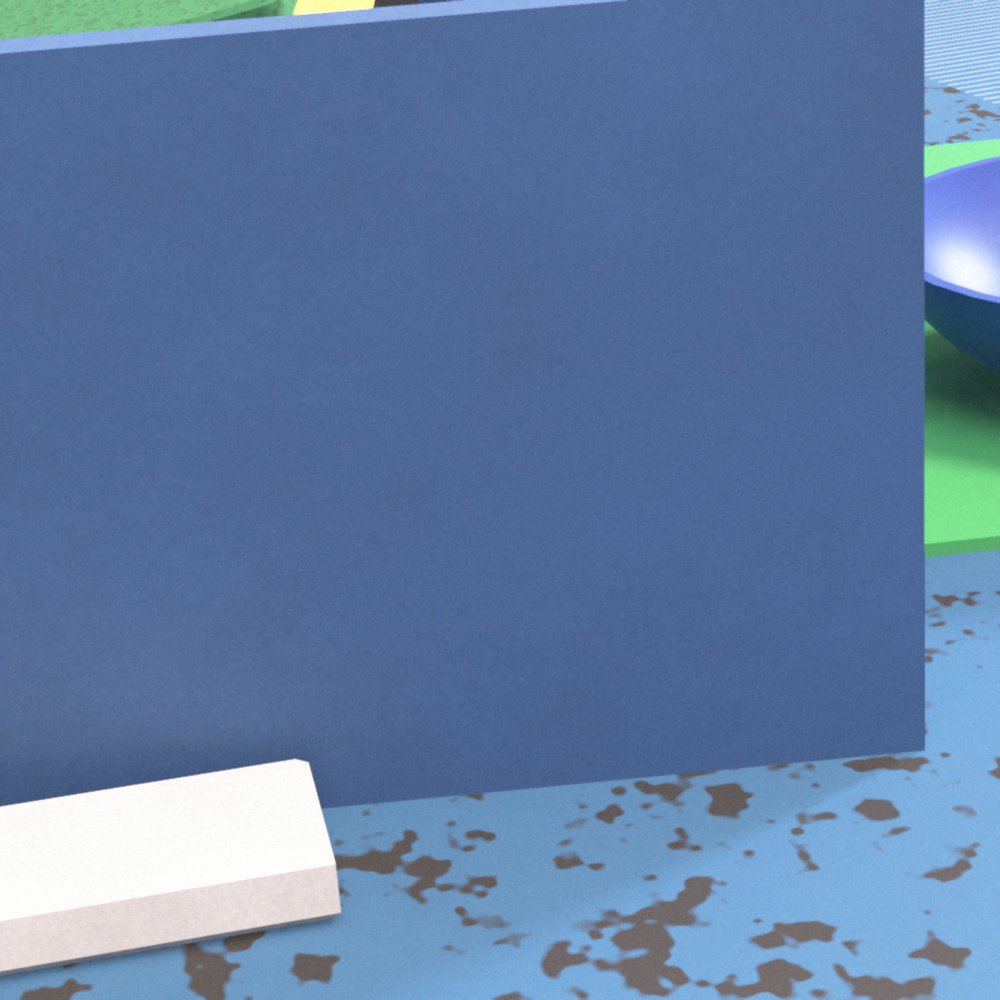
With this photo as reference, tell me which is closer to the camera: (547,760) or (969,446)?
(547,760)

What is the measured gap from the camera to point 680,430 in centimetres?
34.3

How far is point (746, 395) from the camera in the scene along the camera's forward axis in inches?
13.44

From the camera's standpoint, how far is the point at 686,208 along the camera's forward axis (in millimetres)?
330

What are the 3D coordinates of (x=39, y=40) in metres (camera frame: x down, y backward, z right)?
(-0.063, -0.321, -0.063)

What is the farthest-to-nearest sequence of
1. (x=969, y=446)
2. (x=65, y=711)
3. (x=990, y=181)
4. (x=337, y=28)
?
(x=990, y=181), (x=969, y=446), (x=65, y=711), (x=337, y=28)

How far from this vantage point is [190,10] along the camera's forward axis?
0.375m

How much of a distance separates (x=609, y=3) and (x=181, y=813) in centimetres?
13.0

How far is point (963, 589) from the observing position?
1.370 feet

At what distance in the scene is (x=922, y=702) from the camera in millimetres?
363

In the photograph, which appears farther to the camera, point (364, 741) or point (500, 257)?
point (364, 741)

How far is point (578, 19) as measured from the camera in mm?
318

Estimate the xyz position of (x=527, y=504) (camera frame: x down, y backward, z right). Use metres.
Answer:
(0.001, -0.346, 0.004)

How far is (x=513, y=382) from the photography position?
33.8 cm

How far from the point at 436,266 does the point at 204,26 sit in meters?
0.046

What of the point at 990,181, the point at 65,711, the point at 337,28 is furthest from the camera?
the point at 990,181

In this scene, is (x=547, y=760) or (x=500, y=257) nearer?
(x=500, y=257)

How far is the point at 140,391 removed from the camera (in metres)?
0.335

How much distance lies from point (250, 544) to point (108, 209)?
5.4 cm

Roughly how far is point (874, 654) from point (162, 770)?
4.33 inches

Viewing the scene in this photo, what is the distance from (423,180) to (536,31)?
0.026m

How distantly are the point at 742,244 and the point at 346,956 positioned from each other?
4.48 inches

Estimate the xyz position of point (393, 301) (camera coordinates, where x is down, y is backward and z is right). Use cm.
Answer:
(-2.8, -33.2, -1.5)
